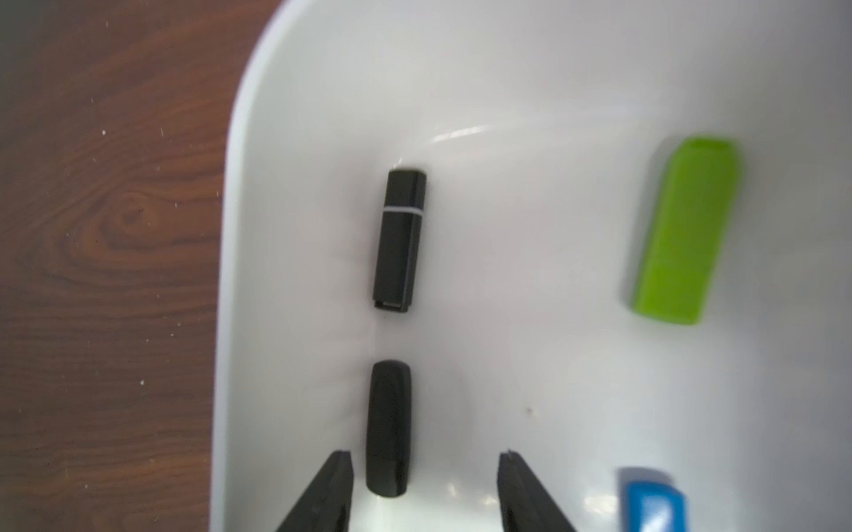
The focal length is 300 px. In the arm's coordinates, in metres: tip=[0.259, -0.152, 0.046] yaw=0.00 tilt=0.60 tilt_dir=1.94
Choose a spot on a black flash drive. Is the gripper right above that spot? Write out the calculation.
Black flash drive: at (406, 181)
Where the gripper would land: (444, 415)
Offset right in the image ≈ -0.013 m
Offset up in the image ≈ 0.093 m
Image right, in the arm's axes = (cos(yaw), sin(yaw)) = (cos(0.00), sin(0.00)) = (1.000, 0.000)
Image up, in the arm's axes = (-sin(yaw), cos(yaw)) = (0.000, 1.000)
Move = offset right * image right + offset up * image up = -0.013 * (1.000, 0.000) + 0.093 * (0.000, 1.000) = (-0.013, 0.093) m
Target = tip + move = (0.259, -0.152) + (-0.013, 0.093) = (0.246, -0.059) m
Length of the move = sqrt((-0.013)^2 + 0.093^2) = 0.094 m
Lined up (within 0.02 m)? 0.094 >= 0.02, so no
